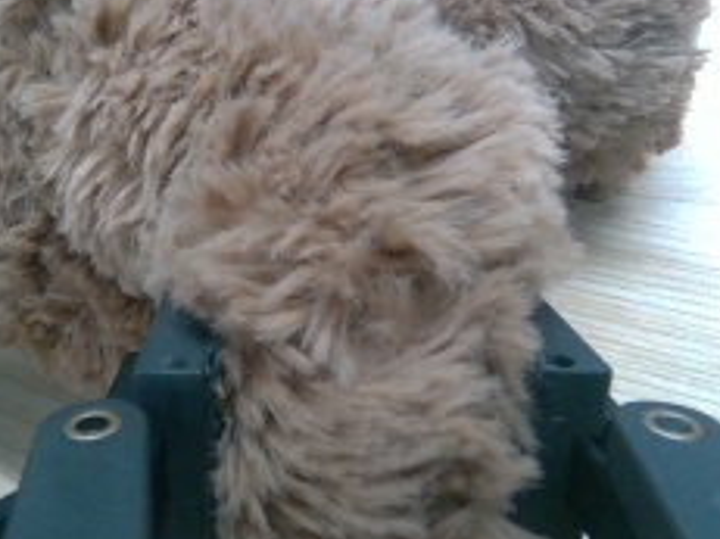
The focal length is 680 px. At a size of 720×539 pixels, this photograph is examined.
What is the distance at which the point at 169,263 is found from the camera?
8.0 centimetres

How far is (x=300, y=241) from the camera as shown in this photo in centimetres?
7.6

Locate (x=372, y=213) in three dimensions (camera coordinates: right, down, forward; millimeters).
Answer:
(1, -6, 77)

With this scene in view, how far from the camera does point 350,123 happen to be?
0.265 feet

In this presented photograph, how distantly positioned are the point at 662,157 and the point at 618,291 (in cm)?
6.0

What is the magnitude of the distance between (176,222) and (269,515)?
35mm

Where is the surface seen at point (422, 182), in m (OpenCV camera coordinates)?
(0.007, -0.010, 0.079)

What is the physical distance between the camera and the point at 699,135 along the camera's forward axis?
22.2cm

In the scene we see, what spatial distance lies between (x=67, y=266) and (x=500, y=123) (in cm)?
6.7

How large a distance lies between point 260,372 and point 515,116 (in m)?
0.04

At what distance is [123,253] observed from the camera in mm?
87

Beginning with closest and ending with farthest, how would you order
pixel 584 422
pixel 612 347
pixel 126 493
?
pixel 126 493 < pixel 584 422 < pixel 612 347

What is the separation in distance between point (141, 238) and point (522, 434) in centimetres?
5.1

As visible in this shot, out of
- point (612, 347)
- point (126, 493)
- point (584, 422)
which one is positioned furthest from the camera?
point (612, 347)

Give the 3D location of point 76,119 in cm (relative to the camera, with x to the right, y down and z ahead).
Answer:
(-3.9, -2.1, 9.0)

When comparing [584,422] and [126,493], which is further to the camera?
[584,422]

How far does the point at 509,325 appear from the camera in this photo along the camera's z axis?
0.08 metres

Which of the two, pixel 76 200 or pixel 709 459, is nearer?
pixel 709 459

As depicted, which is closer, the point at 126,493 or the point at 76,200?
the point at 126,493

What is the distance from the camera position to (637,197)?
20.6 centimetres

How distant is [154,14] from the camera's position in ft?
0.30

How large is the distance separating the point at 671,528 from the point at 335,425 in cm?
3.2

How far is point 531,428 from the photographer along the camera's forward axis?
0.08m
